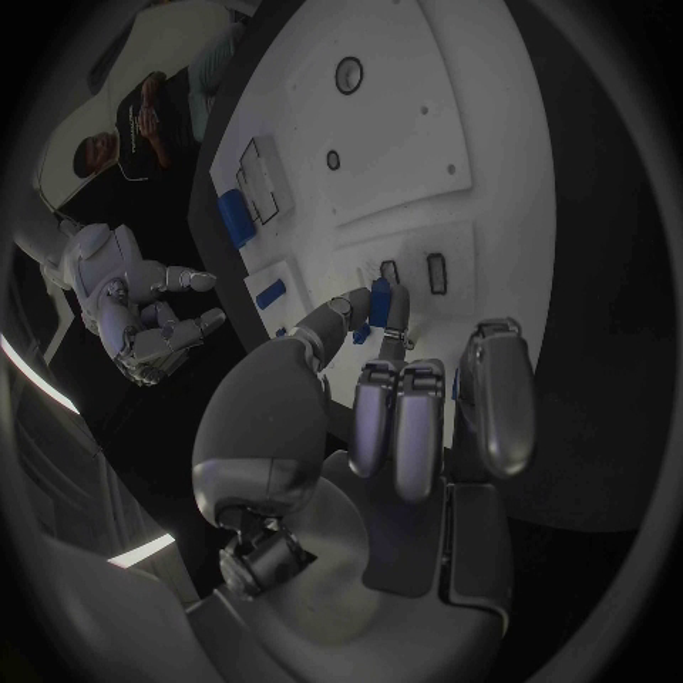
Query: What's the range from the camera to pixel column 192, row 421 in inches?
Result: 37.7 inches
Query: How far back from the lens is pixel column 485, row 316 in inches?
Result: 4.6 inches
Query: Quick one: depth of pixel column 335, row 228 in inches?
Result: 6.3 inches
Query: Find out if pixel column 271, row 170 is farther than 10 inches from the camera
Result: nope
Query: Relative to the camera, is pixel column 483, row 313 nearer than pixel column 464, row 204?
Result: nope
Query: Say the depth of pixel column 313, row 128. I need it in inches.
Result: 4.4 inches
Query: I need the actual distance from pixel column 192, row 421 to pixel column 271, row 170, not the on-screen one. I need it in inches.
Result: 51.7 inches
